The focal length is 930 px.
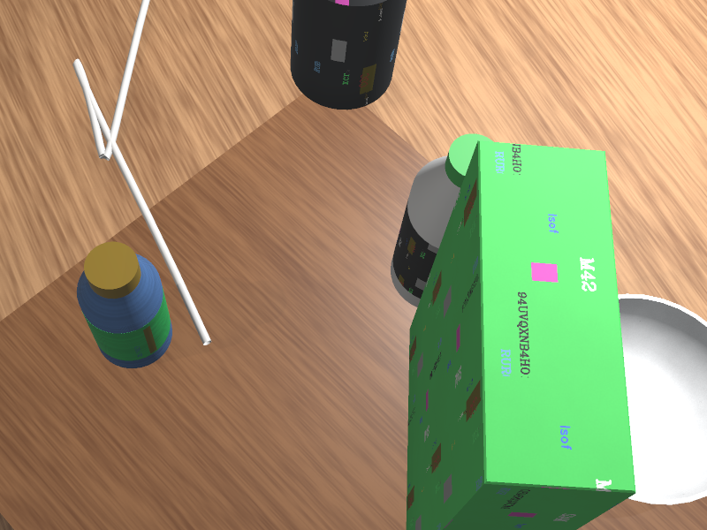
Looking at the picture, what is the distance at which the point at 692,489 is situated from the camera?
0.58 metres

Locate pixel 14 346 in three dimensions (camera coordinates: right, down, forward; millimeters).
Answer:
(-221, 53, 610)

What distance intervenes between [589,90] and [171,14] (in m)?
0.34

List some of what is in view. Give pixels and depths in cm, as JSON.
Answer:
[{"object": "bottle", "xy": [125, 306], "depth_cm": 53.9}, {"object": "box", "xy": [520, 352], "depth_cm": 38.5}]

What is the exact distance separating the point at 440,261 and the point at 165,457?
218 mm

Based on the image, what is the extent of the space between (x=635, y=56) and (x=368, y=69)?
0.24m

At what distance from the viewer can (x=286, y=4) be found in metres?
0.76

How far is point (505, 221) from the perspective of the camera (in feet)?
1.35

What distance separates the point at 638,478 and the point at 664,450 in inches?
1.19

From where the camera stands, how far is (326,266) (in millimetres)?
654

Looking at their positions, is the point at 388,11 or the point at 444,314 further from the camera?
the point at 388,11

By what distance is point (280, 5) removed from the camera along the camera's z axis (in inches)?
29.75

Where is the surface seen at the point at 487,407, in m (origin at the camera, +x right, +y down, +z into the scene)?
(0.053, 0.057, 0.373)

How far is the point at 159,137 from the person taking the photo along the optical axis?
2.270 ft

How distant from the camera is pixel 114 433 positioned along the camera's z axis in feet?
1.94

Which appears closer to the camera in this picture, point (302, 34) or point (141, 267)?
point (141, 267)

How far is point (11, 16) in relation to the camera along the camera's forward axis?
2.392 feet

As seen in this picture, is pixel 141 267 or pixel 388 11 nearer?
pixel 141 267
